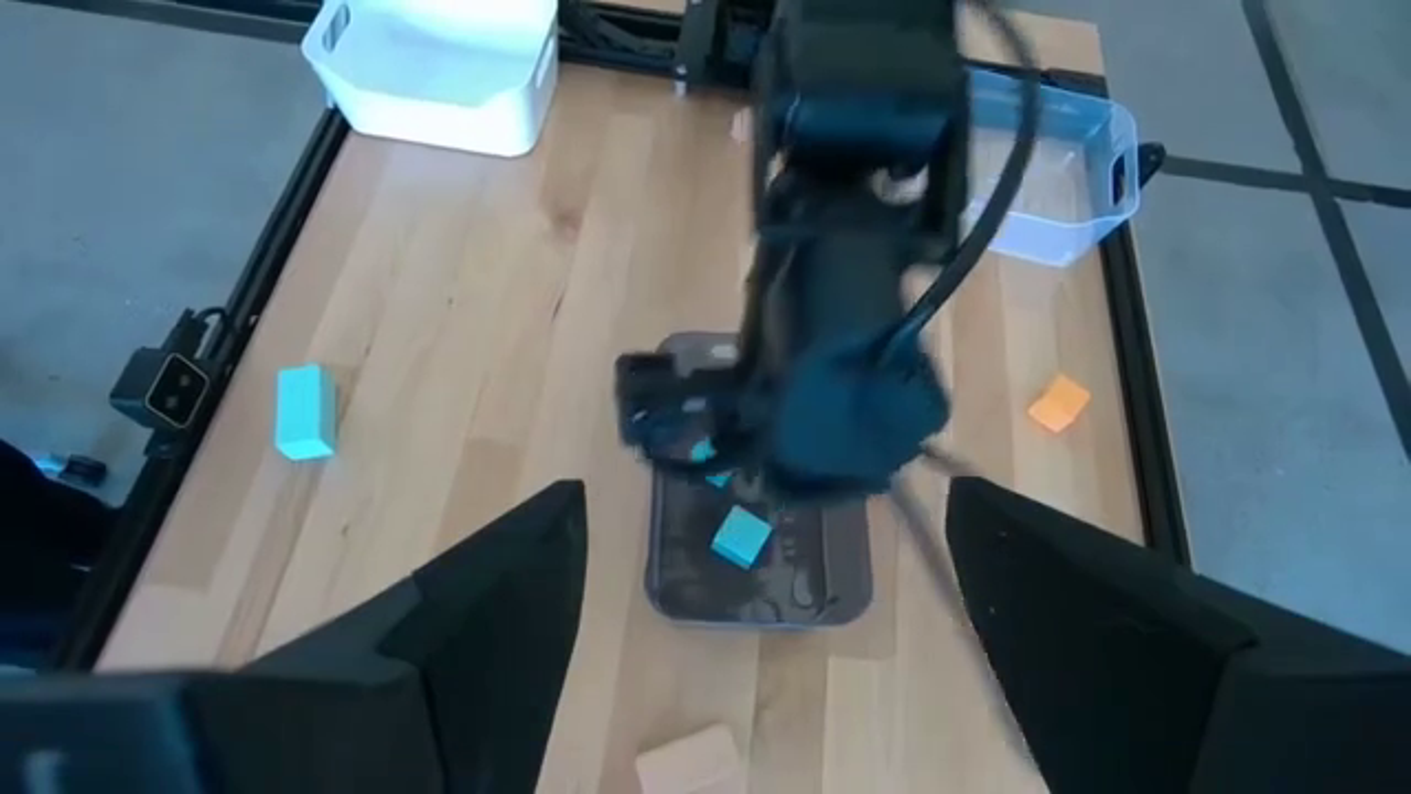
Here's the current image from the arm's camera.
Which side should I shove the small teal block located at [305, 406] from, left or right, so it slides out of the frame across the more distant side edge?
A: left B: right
A: left

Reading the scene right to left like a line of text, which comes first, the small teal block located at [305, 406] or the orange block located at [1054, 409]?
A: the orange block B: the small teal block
A: the orange block

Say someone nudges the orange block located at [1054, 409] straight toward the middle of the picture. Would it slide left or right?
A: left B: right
A: left

